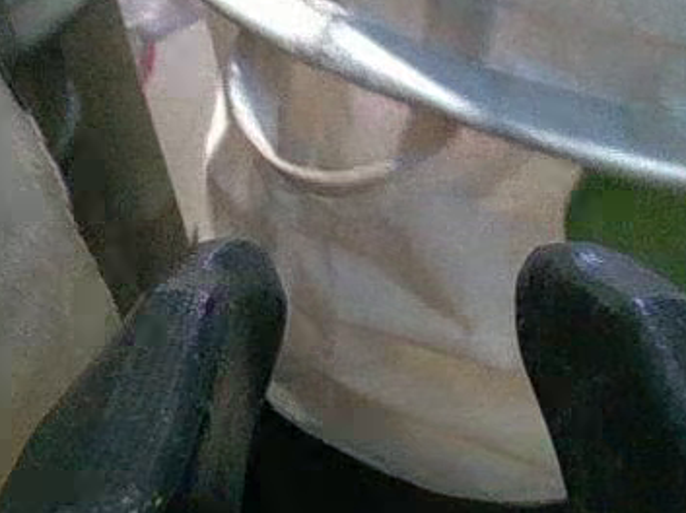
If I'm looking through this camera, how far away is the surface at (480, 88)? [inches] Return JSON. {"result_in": 8.1}
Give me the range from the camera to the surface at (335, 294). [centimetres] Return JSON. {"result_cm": 33.3}
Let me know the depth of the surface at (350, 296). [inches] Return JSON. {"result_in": 13.0}
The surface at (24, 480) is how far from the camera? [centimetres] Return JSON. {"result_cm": 6.5}
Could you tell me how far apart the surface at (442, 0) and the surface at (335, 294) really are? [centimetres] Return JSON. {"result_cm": 15.7}
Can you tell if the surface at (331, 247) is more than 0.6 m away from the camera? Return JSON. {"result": false}
